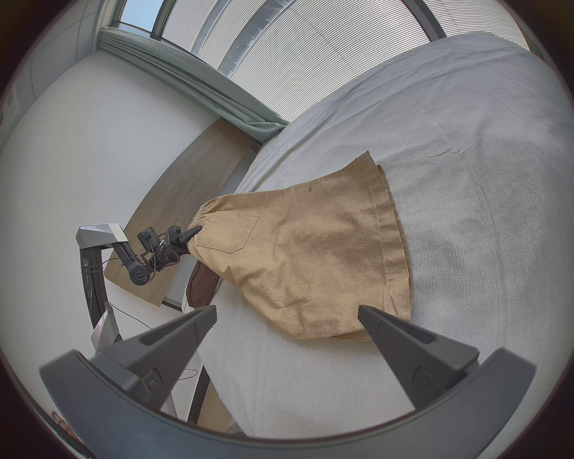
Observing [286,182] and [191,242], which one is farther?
[286,182]

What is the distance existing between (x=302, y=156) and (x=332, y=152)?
15.0cm

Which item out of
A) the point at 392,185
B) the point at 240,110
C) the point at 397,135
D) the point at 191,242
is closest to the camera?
the point at 392,185

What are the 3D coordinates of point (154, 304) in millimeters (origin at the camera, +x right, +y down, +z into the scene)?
(-753, 426, 668)

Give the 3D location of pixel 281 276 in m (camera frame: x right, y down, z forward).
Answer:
(-0.007, 0.070, 0.229)

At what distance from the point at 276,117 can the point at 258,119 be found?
5.50 inches

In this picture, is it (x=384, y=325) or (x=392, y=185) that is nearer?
(x=384, y=325)

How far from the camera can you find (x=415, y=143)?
17.5cm

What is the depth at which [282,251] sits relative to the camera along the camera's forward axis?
25.7 centimetres

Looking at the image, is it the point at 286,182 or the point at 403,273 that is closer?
the point at 403,273

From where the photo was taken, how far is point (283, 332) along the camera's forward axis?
0.650 ft

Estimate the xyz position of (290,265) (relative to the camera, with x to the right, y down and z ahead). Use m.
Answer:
(0.007, 0.054, 0.234)

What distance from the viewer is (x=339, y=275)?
18.0 centimetres

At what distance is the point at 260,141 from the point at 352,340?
148.0 centimetres

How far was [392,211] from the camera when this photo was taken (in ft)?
0.517

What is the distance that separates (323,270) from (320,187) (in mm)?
144

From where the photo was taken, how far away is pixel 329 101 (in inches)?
26.29

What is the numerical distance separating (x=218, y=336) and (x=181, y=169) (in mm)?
1048

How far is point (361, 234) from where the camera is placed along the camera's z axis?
175mm

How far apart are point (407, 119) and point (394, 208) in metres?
0.211

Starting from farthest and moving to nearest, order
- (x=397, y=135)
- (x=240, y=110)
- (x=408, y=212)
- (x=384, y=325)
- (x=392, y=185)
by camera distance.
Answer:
1. (x=240, y=110)
2. (x=397, y=135)
3. (x=392, y=185)
4. (x=408, y=212)
5. (x=384, y=325)

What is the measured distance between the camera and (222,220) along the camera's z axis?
364mm

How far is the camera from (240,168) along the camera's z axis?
3.877 ft
